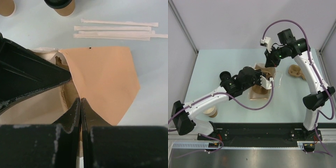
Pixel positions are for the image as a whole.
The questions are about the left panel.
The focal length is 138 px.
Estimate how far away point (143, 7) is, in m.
0.42
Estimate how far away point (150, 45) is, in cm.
42.2
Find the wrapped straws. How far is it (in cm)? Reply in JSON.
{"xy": [119, 28], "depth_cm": 43.2}
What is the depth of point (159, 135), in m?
0.03
